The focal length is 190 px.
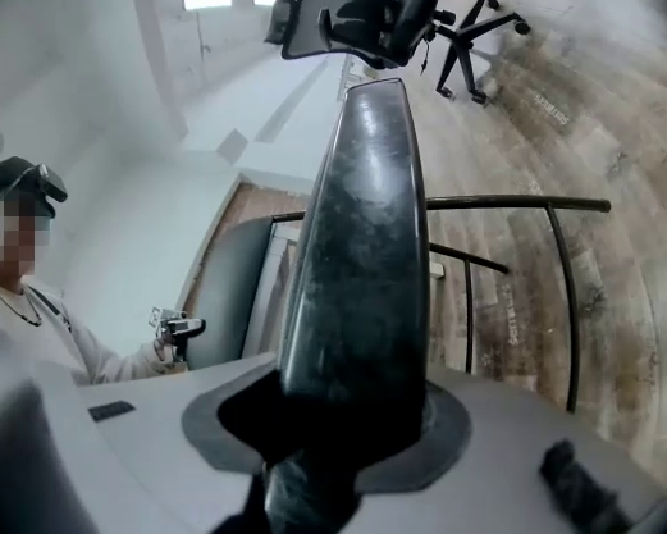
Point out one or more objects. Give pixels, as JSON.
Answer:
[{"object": "office chair", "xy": [374, 7]}]

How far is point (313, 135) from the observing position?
2.23 metres

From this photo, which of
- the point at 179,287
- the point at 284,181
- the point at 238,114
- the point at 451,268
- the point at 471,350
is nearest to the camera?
the point at 471,350

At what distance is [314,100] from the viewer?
8.749 ft

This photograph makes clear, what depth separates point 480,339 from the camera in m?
0.53

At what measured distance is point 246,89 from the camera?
2352mm

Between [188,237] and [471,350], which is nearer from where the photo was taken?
[471,350]

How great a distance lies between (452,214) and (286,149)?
1695 mm

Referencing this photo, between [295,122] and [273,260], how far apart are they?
2.62 metres

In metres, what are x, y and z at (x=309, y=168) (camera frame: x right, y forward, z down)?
(-0.225, 1.688, -0.929)

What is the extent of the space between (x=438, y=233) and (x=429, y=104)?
1030 millimetres

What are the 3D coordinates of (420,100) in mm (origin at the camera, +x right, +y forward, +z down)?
(734, 1212, -1356)

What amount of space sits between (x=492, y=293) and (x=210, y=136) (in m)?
2.37

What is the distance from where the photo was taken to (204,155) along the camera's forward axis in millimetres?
1421

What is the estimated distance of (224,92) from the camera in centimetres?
223.6

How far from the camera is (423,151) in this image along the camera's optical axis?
3.703 feet

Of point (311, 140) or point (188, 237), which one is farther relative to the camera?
point (311, 140)

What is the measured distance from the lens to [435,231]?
2.984 feet
